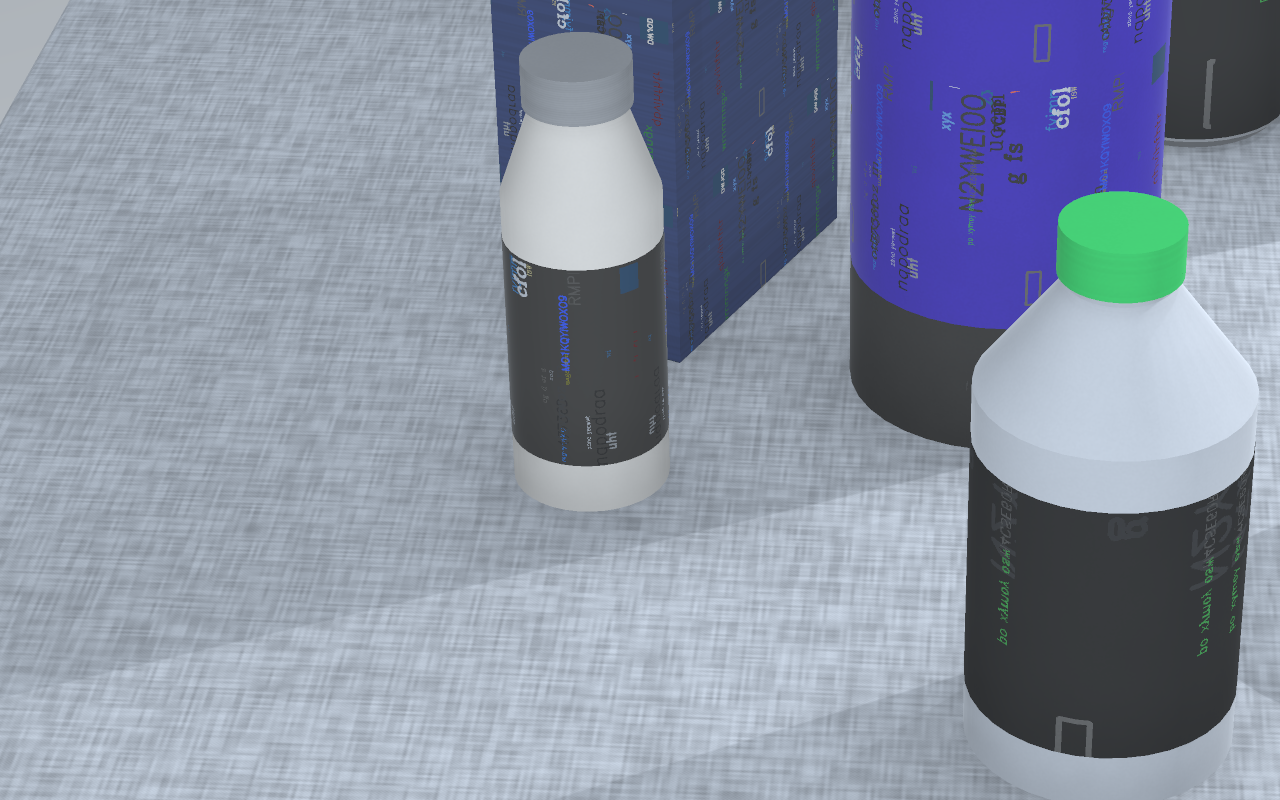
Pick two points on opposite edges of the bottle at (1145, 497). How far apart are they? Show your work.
Real span ≈ 6.7 cm
Edge pixels: (968, 491), (1250, 501)
Span in pixels = √((1250 - 968)² + (501 - 491)²) = 282 px
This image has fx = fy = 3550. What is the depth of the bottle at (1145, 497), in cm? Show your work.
Depth = focal length · real span / span in pixels = 3550 · 6.7 / 282 = 84.3 cm
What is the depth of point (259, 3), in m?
1.27
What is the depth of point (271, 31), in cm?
125.1
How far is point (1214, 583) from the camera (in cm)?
84.3
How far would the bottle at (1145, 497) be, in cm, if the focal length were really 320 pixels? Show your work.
Depth = focal length · real span / span in pixels = 320 · 6.7 / 282 = 7.6 cm
